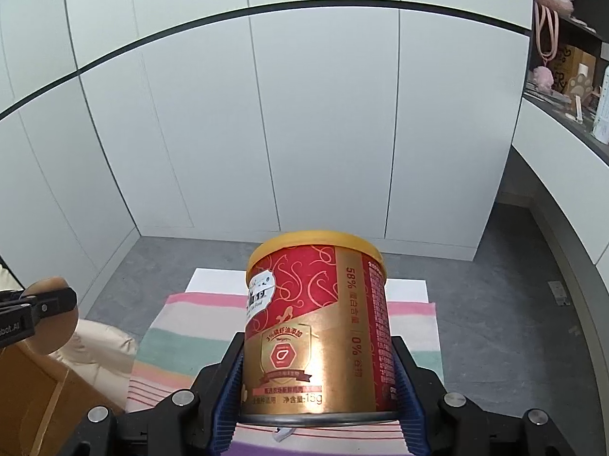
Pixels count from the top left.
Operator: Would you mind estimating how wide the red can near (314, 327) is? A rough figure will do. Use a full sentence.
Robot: Width-wise, the red can near (314, 327) comes in at 5 cm.
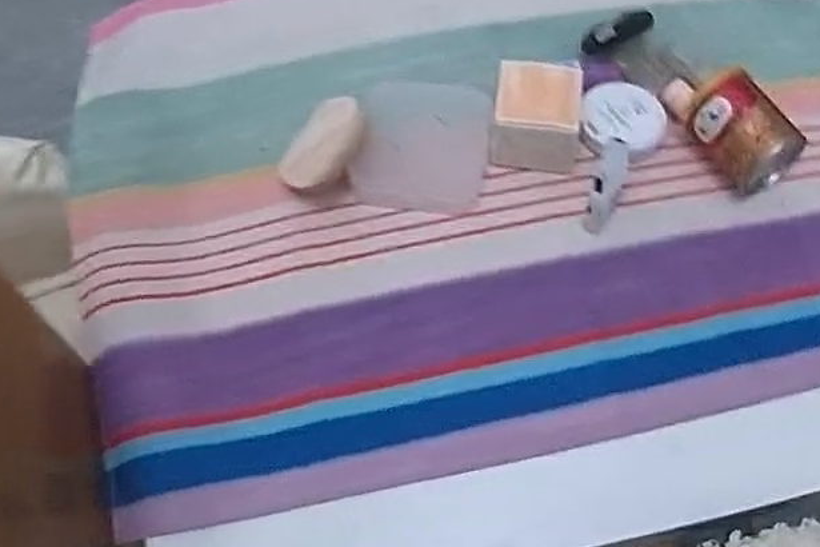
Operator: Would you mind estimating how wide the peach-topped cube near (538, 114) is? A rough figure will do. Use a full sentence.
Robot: Width-wise, the peach-topped cube near (538, 114) comes in at 5 cm.
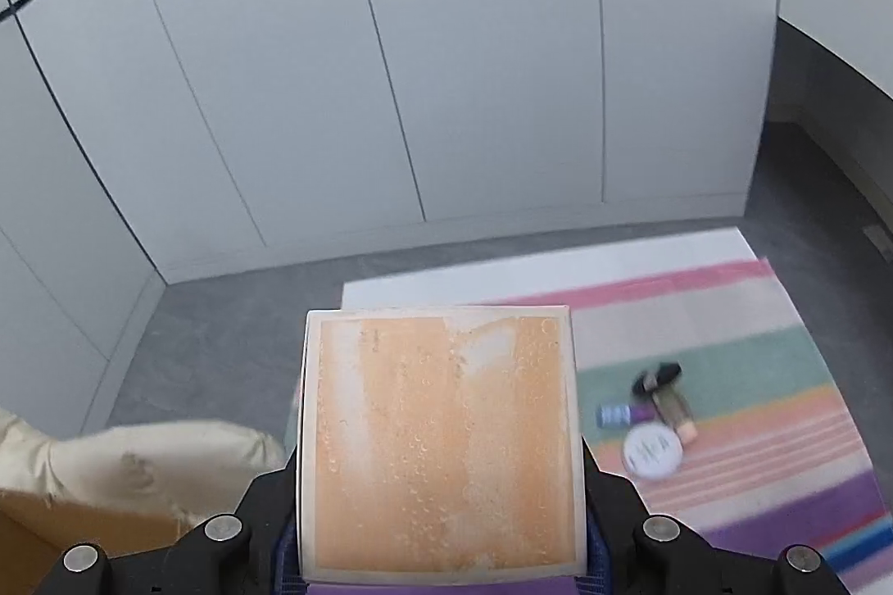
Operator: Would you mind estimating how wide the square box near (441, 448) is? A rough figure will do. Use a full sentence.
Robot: Width-wise, the square box near (441, 448) comes in at 5 cm.
